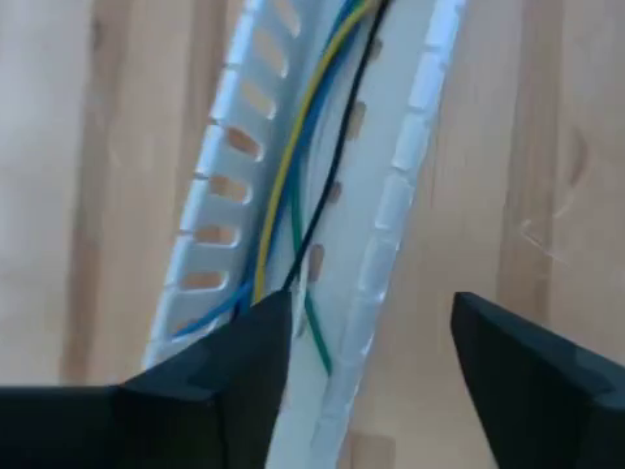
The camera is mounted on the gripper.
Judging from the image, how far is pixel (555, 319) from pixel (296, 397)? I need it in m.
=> 0.088 metres or so.
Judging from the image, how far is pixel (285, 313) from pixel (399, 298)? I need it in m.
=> 0.058 metres or so.
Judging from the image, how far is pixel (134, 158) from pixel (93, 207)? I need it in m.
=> 0.027 metres or so.
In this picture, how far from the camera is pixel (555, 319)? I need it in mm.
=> Looks like 126 millimetres.
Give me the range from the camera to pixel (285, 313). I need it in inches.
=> The camera is 3.6 inches from pixel (285, 313).
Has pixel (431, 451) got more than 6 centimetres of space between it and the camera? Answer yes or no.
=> yes
